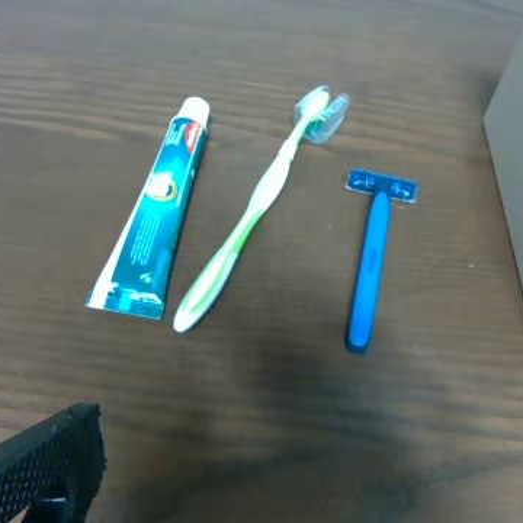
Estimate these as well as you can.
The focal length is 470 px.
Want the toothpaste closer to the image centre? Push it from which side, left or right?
left
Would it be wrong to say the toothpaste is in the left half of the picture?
no
